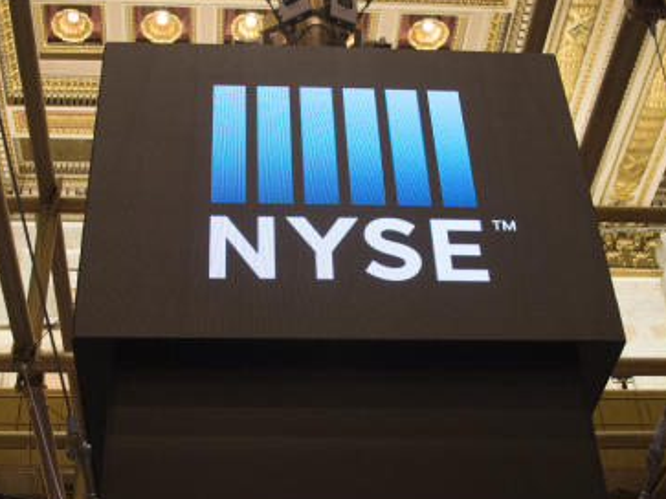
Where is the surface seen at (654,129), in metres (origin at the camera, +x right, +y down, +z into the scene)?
(5.12, -1.91, 18.11)

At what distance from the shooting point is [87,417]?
210 inches

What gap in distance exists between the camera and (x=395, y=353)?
5.32 meters

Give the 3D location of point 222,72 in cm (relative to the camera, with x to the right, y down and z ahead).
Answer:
(-59, -94, 603)

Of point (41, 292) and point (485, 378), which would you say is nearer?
point (485, 378)

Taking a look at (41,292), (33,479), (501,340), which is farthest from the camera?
(33,479)

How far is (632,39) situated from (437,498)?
4877 mm

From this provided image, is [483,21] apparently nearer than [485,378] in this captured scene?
No

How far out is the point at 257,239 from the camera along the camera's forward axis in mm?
5288

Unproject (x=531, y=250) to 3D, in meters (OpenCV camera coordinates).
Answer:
(0.95, 0.01, 5.44)

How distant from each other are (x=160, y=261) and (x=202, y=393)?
64 centimetres

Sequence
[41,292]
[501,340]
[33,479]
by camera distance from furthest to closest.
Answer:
[33,479], [41,292], [501,340]

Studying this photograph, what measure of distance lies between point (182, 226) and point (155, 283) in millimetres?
348

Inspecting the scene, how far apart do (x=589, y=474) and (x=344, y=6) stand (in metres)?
3.64

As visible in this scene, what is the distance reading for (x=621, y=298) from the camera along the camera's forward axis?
18.5 m

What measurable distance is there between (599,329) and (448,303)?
2.30 feet

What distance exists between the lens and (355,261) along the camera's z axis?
5246 mm

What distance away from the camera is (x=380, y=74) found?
618 centimetres

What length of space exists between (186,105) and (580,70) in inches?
474

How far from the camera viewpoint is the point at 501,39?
17516 mm

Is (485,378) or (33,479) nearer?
(485,378)

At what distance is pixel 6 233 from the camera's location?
9467 millimetres

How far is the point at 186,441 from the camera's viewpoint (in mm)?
4982
